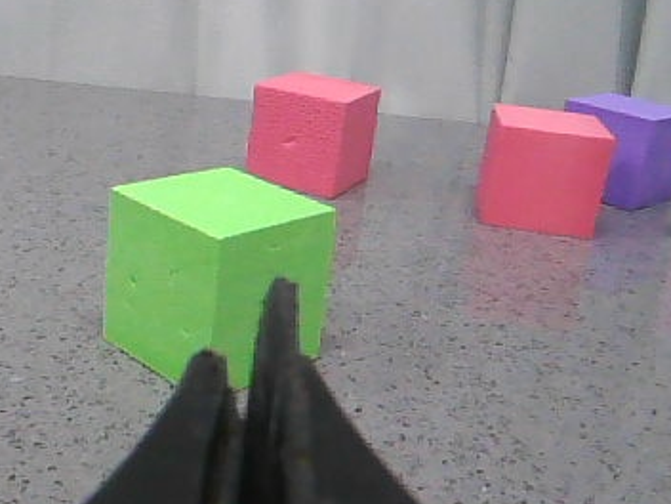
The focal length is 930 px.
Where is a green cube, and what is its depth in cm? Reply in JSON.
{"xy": [203, 241], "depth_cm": 30.8}
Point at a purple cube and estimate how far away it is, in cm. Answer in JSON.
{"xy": [650, 130], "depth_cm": 57.4}
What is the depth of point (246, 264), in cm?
31.5
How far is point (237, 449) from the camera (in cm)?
11.3
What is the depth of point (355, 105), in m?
0.546
